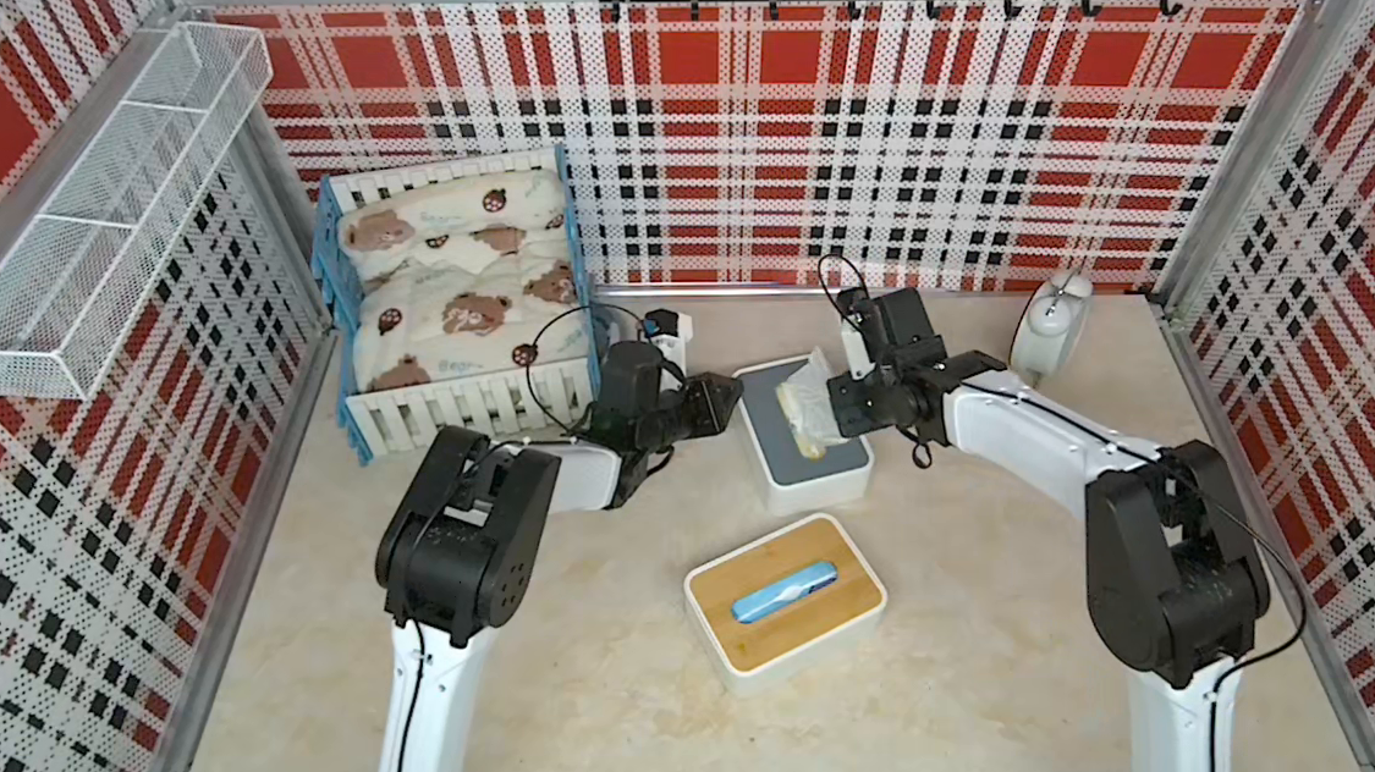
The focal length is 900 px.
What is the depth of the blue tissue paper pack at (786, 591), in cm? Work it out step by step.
Edges: (733, 617), (838, 565)
True span ~ 12.1 cm
Span in the image = sqrt((838 - 733)**2 + (617 - 565)**2) = 117 px
Distance from the camera = focal length * true span / span in the image = 900 * 12.1 / 117 = 93.1 cm
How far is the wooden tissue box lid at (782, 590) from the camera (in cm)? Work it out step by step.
Edges: (704, 627), (859, 553)
True span ~ 17.6 cm
Span in the image = sqrt((859 - 704)**2 + (627 - 553)**2) = 172 px
Distance from the camera = focal length * true span / span in the image = 900 * 17.6 / 172 = 92.1 cm
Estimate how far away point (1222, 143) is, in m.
1.090
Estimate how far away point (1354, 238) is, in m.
0.931
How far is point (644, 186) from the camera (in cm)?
117.4
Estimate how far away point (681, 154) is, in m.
1.138
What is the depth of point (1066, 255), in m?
1.235
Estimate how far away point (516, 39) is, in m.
0.995
